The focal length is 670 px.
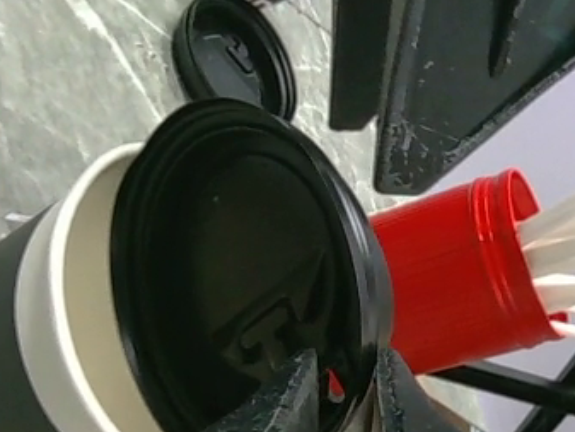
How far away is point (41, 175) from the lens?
0.973ft

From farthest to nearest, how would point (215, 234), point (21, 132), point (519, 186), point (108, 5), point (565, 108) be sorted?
1. point (565, 108)
2. point (519, 186)
3. point (108, 5)
4. point (21, 132)
5. point (215, 234)

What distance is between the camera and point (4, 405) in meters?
0.16

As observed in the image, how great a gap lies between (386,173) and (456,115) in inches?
0.81

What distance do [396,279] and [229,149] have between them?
0.21m

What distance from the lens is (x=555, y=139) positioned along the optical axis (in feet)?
2.19

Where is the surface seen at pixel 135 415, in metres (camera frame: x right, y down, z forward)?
(-0.038, 0.050, 0.170)

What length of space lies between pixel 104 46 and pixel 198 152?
0.21 meters

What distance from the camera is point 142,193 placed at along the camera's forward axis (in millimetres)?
177

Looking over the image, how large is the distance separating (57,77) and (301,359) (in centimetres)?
23.4

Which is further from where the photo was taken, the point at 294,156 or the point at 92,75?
the point at 92,75

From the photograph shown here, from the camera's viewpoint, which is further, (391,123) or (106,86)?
(106,86)

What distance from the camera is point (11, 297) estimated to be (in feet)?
0.51

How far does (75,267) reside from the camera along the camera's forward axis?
0.544 feet

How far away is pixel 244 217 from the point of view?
0.564 ft

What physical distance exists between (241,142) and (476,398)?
0.57 meters

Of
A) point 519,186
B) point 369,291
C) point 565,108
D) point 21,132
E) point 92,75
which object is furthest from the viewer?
point 565,108

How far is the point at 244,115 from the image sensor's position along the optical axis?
0.535 feet

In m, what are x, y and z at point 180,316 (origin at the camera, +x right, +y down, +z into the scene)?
(-0.028, 0.027, 0.180)

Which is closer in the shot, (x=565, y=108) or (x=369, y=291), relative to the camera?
(x=369, y=291)

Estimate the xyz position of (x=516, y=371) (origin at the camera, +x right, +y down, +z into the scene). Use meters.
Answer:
(0.181, 0.123, 0.506)

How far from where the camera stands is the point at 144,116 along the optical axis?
36.9 cm

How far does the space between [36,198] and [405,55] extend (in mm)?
196
